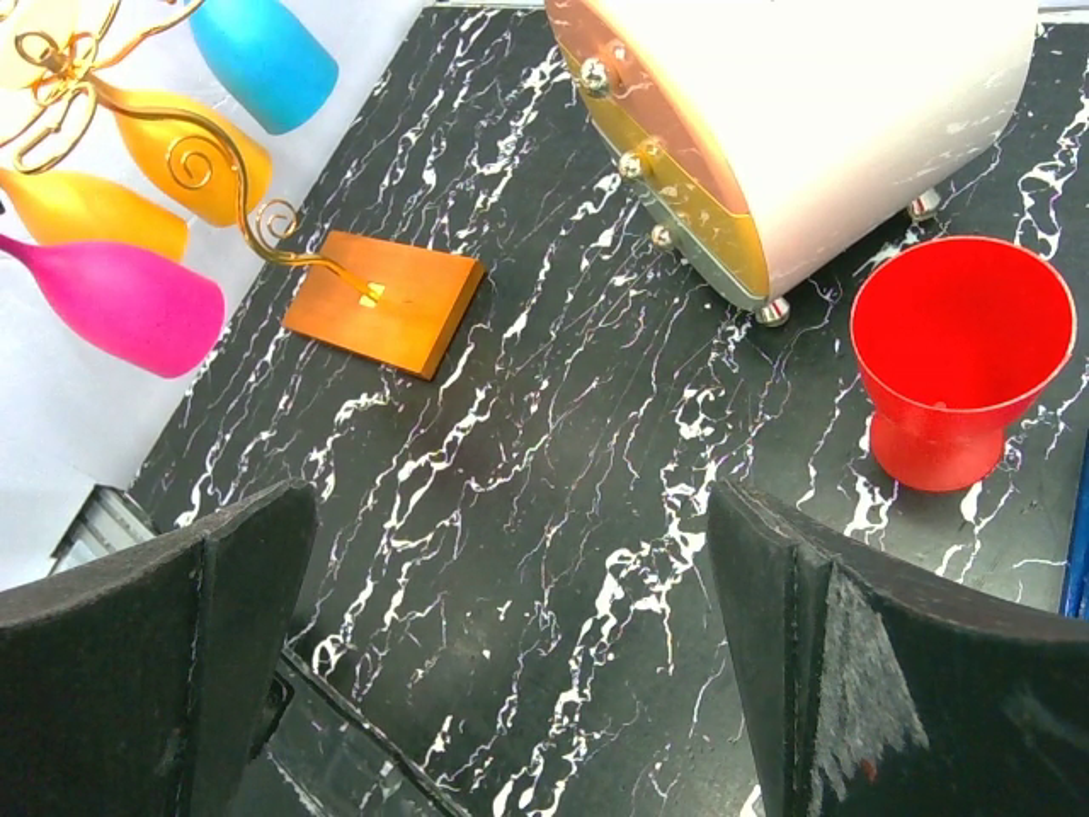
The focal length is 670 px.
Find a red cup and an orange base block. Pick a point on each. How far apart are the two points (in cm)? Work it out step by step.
Red cup: pixel (965, 322), depth ≈ 33.3 cm
Orange base block: pixel (405, 332), depth ≈ 62.6 cm
Gap in the image plane ≈ 34.3 cm
Depth gap = 62.6 - 33.3 = 29.3 cm
Total distance = √(gap in the image plane² + depth gap²) = √(34.3² + 29.3²) = 45.1 cm
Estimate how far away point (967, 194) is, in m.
0.466
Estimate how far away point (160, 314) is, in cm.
45.5
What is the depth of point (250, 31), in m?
0.476
